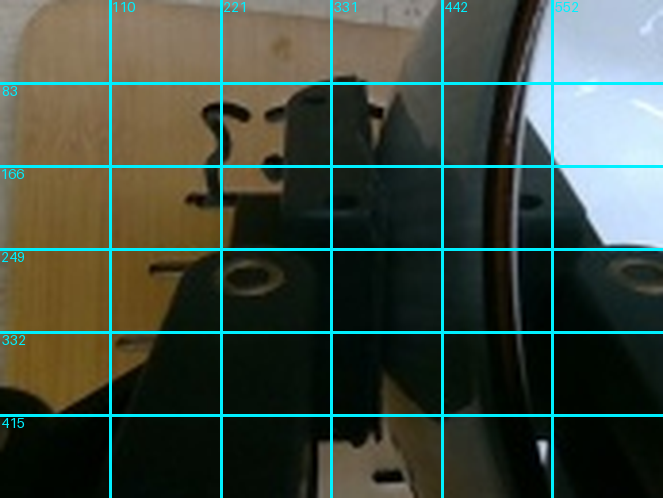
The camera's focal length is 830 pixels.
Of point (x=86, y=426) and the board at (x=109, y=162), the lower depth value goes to point (x=86, y=426).
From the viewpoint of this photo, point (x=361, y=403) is 8.5 cm away.
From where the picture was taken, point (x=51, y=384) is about 17.0 cm away.
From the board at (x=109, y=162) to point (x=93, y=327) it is 3.4 cm.
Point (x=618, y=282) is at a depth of 7.8 cm.
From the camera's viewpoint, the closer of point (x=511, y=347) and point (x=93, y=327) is point (x=511, y=347).
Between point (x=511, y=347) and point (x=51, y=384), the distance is 11.9 cm.
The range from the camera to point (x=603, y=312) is 7.3 cm.
